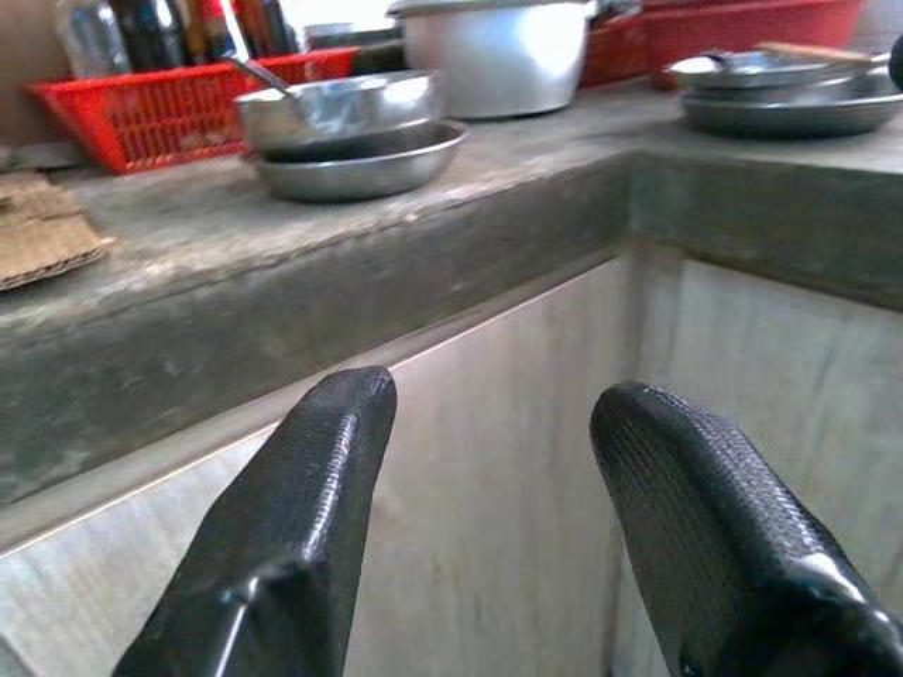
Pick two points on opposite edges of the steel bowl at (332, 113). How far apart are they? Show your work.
Physical span ≈ 13.3 cm
Edge pixels: (243, 129), (442, 94)
Apparent span = √((442 - 243)² + (129 - 94)²) = 202 px
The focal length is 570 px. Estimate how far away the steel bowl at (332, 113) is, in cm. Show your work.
Distance from the camera = focal length × physical span / apparent span = 570 × 13.3 / 202 = 37.5 cm
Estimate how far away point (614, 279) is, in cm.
48.8
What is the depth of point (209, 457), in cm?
30.3
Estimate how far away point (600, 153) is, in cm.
43.7
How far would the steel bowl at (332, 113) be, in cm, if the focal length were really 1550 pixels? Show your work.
Distance from the camera = focal length × physical span / apparent span = 1550 × 13.3 / 202 = 102.1 cm
